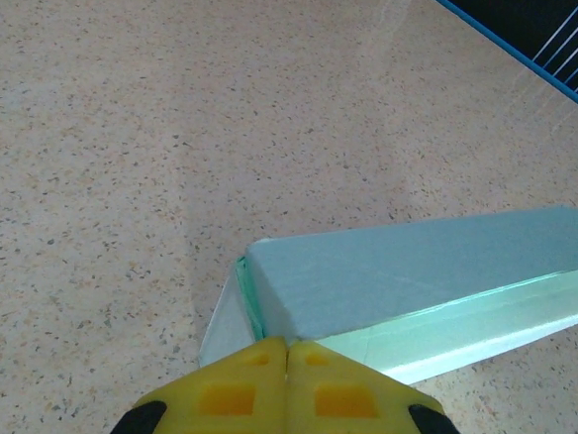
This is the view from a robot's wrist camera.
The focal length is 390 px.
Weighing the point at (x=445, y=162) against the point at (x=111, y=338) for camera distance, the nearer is the point at (x=111, y=338).
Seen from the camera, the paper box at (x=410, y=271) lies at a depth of 11.2 cm.
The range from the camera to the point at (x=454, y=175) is 33.6 cm.
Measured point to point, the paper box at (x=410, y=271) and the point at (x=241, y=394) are 6.3 cm apart.
